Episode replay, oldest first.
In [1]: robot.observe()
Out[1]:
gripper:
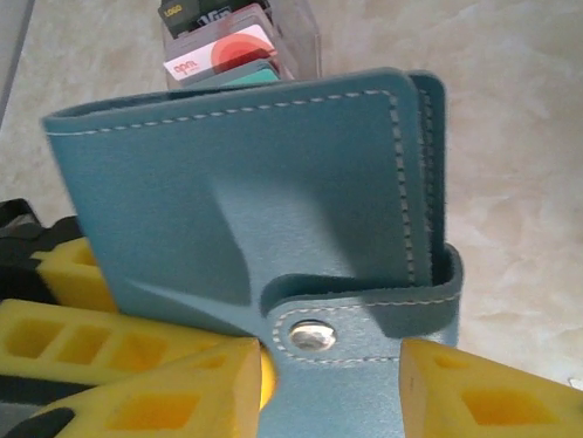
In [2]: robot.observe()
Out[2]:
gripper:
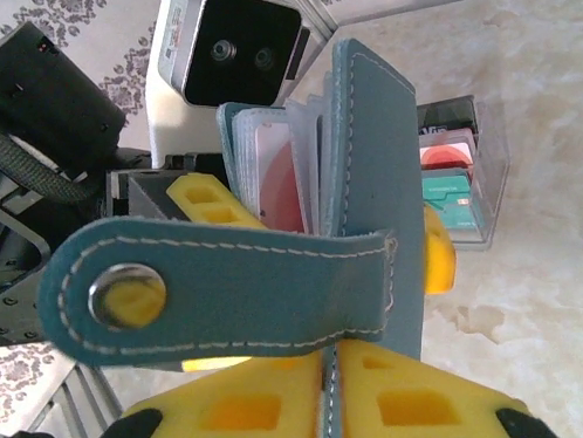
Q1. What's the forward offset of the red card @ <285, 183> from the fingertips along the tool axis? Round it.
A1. About 0.05 m

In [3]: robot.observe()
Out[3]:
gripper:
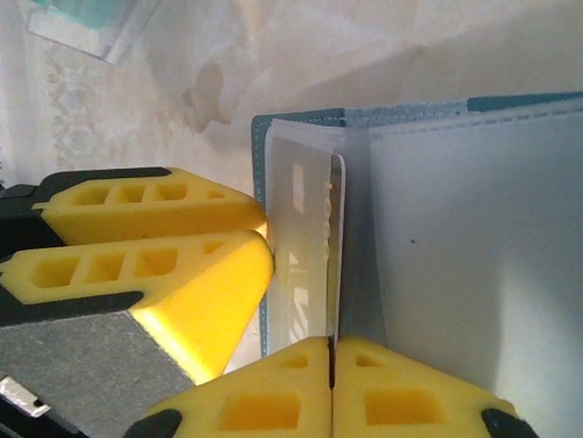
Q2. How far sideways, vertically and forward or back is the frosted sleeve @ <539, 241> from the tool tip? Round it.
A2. Right by 0.04 m, up by 0.03 m, back by 0.00 m

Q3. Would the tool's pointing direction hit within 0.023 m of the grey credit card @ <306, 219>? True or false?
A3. True

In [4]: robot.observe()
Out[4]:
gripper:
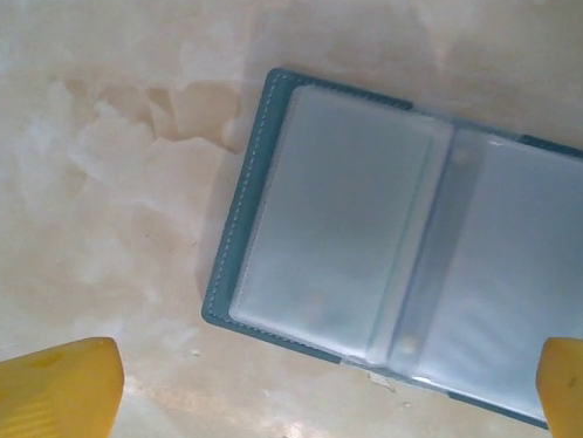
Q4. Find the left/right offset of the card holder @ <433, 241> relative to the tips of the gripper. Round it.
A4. Right by 0.04 m

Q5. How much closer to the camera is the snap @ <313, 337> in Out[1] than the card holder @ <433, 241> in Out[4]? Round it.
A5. 0.07 m

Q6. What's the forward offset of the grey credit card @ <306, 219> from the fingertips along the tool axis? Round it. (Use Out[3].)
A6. About 0.04 m

